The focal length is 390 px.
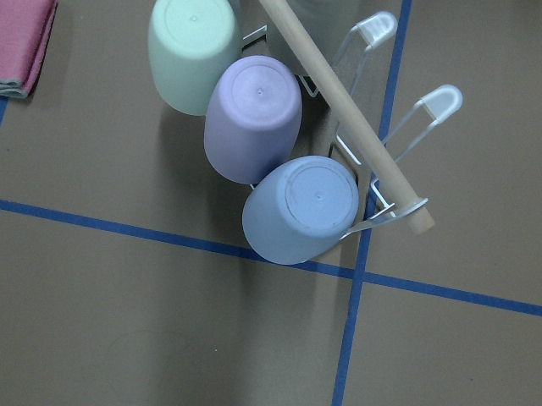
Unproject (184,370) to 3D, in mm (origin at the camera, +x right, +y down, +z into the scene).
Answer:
(-85, 166, 382)

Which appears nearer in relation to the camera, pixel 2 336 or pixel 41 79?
pixel 2 336

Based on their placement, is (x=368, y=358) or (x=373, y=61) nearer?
(x=368, y=358)

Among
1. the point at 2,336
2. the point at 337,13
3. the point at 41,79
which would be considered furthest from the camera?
the point at 41,79

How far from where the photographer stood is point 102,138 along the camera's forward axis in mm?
408

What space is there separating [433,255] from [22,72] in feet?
1.505

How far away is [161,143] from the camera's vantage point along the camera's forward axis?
0.408 metres

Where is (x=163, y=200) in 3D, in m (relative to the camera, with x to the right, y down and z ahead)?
(-0.111, -0.001, 0.401)

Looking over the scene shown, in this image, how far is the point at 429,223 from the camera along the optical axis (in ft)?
0.745

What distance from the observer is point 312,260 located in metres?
0.395

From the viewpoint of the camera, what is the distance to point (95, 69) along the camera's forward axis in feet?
1.367

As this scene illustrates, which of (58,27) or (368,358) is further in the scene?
(58,27)

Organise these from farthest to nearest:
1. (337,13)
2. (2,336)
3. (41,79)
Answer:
(41,79) → (2,336) → (337,13)

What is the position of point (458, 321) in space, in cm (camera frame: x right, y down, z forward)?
(18.7, 12.0, 38.9)

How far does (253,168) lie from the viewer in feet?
0.978

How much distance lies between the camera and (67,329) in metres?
0.385

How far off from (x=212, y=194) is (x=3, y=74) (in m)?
0.248

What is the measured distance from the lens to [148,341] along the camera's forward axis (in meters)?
0.384

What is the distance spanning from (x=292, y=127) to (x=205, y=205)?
168 mm

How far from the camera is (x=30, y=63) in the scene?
15.93 inches

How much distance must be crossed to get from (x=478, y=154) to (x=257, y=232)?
0.265 m

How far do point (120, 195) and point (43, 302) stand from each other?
0.424ft

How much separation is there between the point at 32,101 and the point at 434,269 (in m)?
0.452
